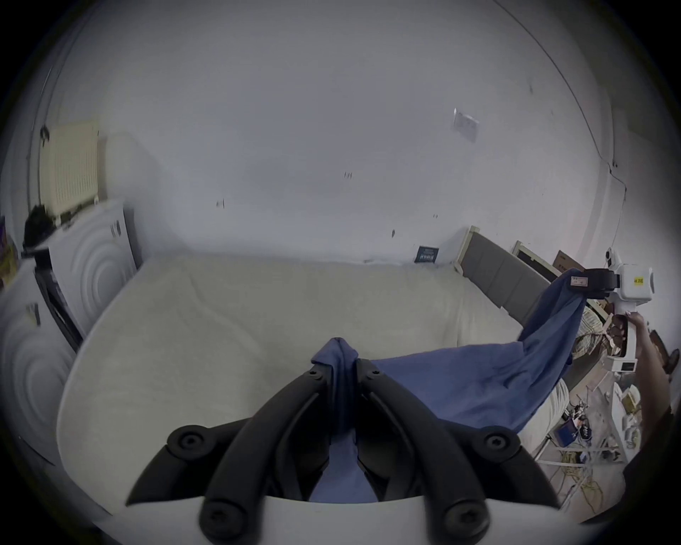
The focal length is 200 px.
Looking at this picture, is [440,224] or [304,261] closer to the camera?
[304,261]

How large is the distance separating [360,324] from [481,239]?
3.397ft

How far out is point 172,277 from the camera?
68.8 cm

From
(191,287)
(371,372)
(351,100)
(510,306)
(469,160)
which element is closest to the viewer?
(371,372)

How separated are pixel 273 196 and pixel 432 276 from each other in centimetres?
100.9

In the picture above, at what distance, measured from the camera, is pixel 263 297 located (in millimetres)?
728

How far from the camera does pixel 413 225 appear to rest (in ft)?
3.877

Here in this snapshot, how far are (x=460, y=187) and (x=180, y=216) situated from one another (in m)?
1.695

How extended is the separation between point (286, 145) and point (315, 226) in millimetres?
448

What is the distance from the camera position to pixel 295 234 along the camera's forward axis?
1.065 m

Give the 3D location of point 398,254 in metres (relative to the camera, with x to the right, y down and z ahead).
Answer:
(0.367, -0.123, 1.266)

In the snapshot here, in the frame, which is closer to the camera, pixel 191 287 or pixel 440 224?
pixel 191 287

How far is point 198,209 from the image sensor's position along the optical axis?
2.847ft

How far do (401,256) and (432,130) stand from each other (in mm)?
811

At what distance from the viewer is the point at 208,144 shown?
2.346 ft

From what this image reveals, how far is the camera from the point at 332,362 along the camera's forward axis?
10.4 cm

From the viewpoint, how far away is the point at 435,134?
897 millimetres

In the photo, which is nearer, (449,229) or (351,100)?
(351,100)

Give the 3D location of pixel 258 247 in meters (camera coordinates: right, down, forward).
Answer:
(-0.458, -0.145, 1.053)

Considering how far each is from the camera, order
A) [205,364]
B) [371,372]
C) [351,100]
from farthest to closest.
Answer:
[351,100]
[205,364]
[371,372]

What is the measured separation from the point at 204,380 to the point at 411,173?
4.203 ft

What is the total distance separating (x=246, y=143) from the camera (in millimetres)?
765

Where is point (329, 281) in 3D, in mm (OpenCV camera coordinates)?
(-53, 39, 911)
